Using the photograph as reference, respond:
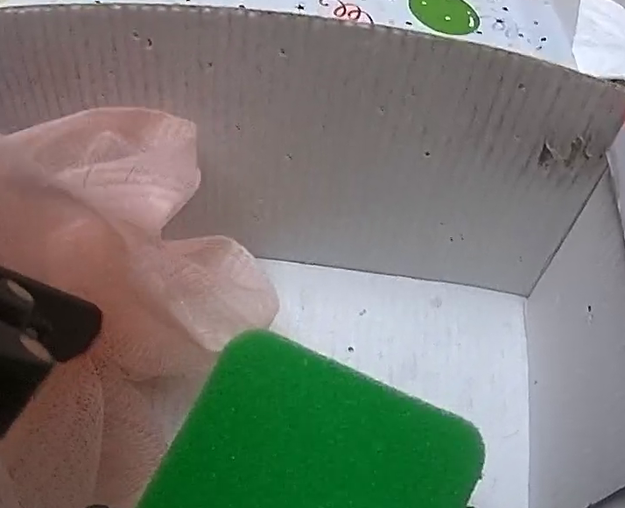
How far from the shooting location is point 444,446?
0.448 feet

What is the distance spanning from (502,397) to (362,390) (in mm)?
96

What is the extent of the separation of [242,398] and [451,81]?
0.335 feet

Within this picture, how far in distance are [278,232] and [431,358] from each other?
0.227 feet

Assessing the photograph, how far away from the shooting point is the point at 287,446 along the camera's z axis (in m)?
0.13

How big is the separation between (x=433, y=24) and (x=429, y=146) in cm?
19.0

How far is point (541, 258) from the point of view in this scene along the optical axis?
0.22 metres

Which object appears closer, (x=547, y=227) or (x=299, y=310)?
(x=547, y=227)

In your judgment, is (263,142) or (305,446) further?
(263,142)

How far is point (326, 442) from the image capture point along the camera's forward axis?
0.14 metres

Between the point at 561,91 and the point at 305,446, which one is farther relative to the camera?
the point at 561,91

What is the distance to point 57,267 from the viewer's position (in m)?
0.14

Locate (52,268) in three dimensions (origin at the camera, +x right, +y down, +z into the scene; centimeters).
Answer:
(-5.9, 0.2, 14.1)

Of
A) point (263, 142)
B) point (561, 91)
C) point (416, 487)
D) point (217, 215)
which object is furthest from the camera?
point (217, 215)

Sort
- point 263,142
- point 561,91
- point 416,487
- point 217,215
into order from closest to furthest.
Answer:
point 416,487
point 561,91
point 263,142
point 217,215

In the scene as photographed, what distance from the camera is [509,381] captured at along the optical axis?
222mm

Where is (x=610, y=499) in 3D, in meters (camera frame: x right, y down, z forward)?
(0.075, 0.058, 0.143)

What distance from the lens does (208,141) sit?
0.20 meters

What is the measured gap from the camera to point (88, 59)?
174mm

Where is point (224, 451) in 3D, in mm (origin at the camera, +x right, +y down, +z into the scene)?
(-19, 41, 132)

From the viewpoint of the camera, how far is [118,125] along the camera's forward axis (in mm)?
171
